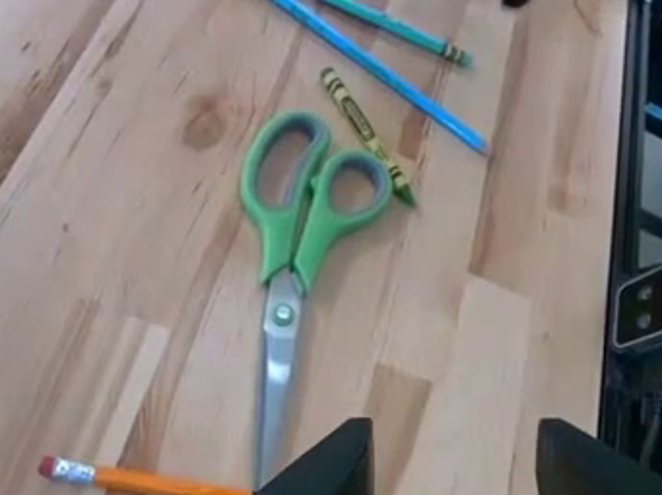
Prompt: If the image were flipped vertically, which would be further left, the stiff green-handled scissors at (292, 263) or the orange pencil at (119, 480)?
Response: the orange pencil

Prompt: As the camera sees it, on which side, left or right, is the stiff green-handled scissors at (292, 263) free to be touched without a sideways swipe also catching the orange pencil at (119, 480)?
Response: right

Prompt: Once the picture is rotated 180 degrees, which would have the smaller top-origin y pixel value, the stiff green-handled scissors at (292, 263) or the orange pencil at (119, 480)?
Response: the orange pencil

